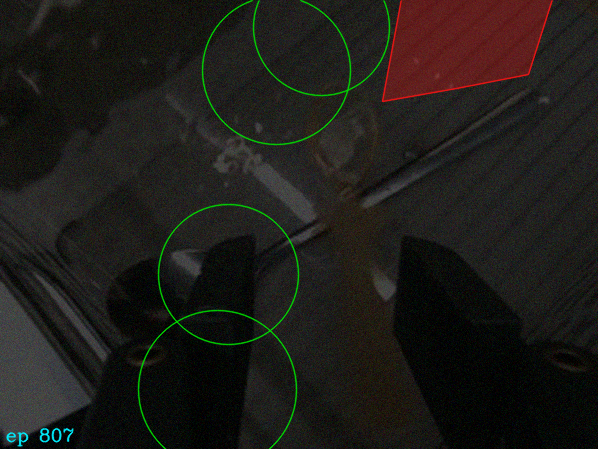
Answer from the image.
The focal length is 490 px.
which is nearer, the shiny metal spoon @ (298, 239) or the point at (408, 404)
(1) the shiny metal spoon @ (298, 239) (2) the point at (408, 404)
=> 2
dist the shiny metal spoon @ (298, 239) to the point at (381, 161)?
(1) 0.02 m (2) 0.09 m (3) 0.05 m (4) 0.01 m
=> 3
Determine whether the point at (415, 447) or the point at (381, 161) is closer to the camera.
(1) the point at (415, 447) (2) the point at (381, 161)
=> 1
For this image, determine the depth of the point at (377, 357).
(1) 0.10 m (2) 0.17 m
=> 2
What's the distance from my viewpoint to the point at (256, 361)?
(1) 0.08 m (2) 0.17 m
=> 2
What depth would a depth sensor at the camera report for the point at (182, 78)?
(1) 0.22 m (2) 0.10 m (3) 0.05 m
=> 1
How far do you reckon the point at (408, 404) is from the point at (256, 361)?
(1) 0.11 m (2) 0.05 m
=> 2
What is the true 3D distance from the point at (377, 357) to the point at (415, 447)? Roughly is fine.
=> 0.03 m
